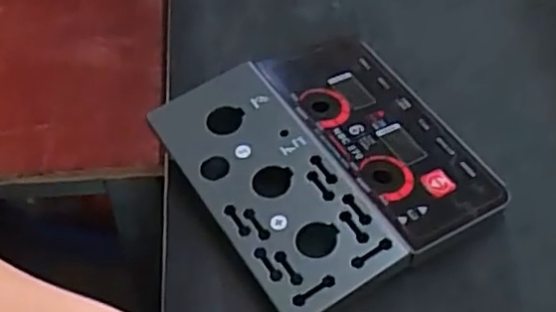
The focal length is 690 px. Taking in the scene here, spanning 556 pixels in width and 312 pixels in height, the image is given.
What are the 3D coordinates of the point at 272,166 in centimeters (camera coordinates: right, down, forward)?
(-0.3, 0.6, 37.4)

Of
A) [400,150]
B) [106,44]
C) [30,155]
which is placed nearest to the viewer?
[400,150]

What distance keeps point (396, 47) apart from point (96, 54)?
0.752 ft

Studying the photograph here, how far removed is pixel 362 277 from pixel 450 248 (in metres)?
0.059

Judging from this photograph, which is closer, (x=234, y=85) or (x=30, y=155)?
(x=234, y=85)

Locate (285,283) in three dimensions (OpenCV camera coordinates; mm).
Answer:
(4, 62, 333)

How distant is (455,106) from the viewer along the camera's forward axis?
1.421 feet

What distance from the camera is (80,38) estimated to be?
545mm

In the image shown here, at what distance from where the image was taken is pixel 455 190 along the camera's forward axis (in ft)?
1.215

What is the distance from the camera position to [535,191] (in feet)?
1.306

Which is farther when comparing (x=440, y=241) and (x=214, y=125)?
(x=214, y=125)

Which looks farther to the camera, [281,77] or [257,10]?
[257,10]

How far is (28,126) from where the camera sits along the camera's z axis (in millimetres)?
482

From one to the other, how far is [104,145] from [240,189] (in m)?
0.144

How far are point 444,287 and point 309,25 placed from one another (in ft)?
0.679

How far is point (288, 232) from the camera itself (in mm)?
348

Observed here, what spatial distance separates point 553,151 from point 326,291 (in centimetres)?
19.5

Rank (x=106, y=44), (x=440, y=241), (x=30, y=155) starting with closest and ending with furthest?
(x=440, y=241), (x=30, y=155), (x=106, y=44)

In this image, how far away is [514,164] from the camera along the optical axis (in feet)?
1.339

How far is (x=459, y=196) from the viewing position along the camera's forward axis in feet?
1.203

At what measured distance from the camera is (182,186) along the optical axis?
1.249 ft

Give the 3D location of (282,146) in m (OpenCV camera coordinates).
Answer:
(0.003, -0.005, 0.380)

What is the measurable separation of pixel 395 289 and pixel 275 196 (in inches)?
3.10
